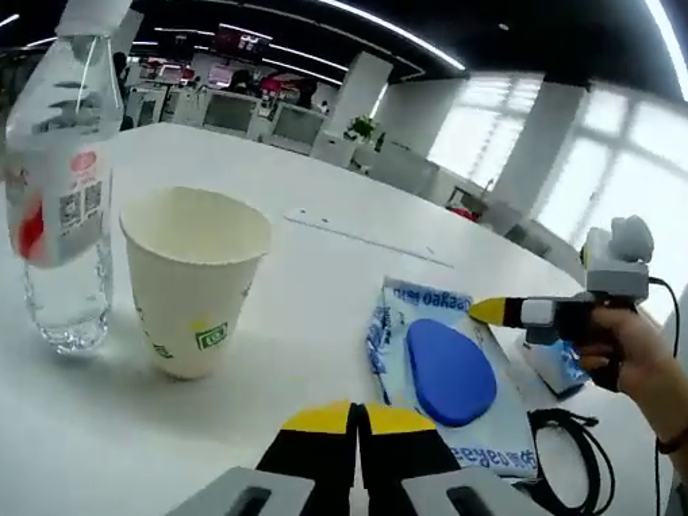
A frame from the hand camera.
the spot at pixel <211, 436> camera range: 0.106 m
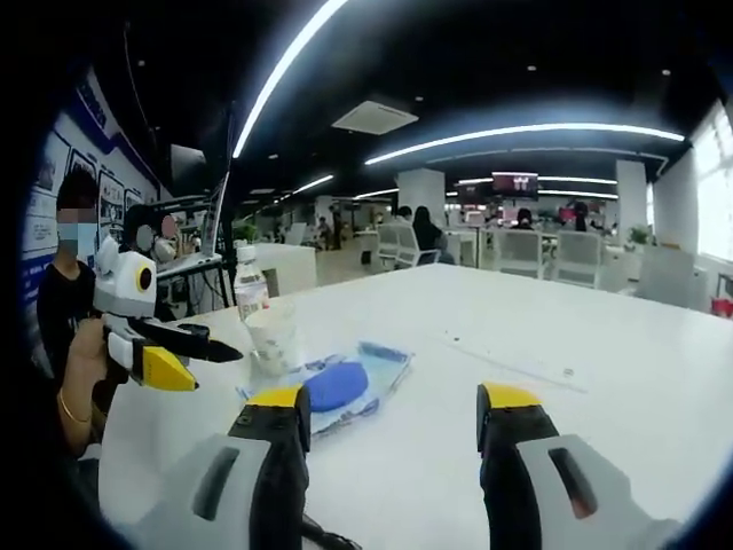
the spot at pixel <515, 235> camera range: 2.157 m
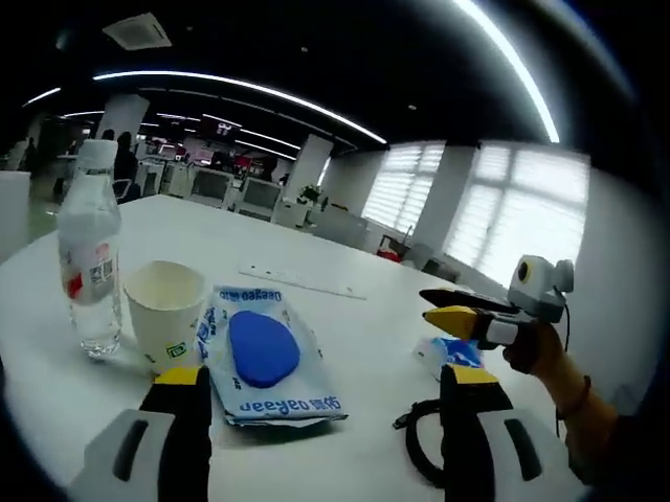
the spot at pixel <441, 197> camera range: 2.858 m
